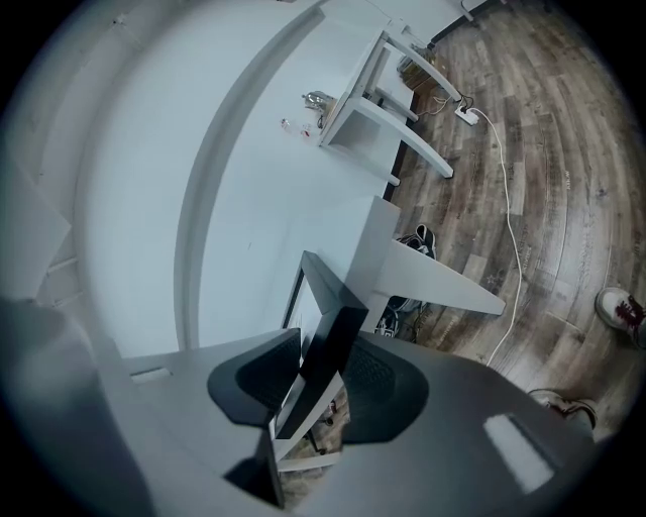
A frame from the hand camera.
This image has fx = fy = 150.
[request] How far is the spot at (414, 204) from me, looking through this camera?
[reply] 36.7in
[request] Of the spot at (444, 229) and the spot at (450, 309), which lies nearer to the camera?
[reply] the spot at (450, 309)
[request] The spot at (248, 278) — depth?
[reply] 44.7in
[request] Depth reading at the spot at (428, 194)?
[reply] 32.6in
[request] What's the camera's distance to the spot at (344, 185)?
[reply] 43.7in
